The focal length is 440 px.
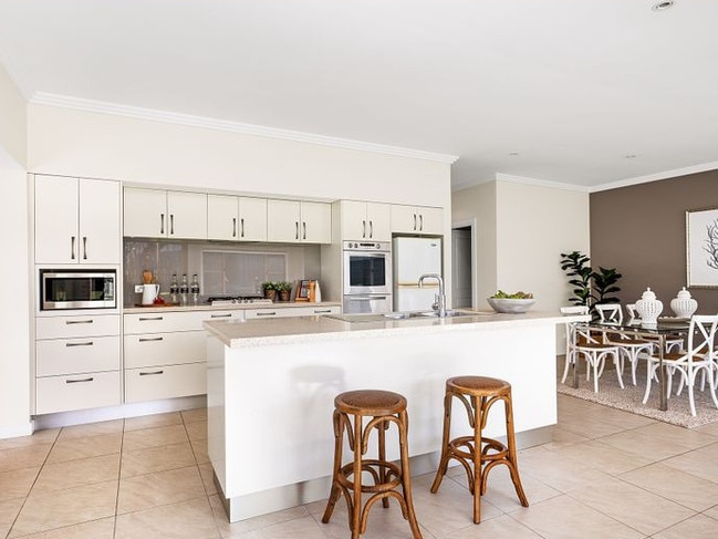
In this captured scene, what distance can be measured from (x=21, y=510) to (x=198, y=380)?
178 cm

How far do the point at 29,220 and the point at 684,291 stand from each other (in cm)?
647

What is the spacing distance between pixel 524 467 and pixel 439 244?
114 inches

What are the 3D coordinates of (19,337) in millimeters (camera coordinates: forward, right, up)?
(3391, -2601, -517)

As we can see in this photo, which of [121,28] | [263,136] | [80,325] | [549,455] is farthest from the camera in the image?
[263,136]

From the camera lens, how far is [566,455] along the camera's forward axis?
3.04 metres

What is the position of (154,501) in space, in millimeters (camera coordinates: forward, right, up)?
(2446, -1130, -1283)

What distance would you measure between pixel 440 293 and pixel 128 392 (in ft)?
9.16

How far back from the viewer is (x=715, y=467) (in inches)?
112

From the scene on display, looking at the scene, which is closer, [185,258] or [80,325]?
[80,325]

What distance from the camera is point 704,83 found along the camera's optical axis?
3351 mm

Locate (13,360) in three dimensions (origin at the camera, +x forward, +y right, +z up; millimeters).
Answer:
(3378, -2633, -692)

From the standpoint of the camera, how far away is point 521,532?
215cm

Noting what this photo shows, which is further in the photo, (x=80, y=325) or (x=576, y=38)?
(x=80, y=325)

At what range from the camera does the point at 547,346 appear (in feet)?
10.7

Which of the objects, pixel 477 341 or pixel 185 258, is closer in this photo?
pixel 477 341

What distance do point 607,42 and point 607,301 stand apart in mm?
5068

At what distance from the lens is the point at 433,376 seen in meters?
2.82

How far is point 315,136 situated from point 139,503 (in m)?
3.44

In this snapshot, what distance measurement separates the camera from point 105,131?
3.73 meters

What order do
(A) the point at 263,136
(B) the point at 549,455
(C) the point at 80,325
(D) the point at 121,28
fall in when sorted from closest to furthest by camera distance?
1. (D) the point at 121,28
2. (B) the point at 549,455
3. (C) the point at 80,325
4. (A) the point at 263,136

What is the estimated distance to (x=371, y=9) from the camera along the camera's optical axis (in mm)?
2395

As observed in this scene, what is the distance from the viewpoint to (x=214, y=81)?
3264 millimetres
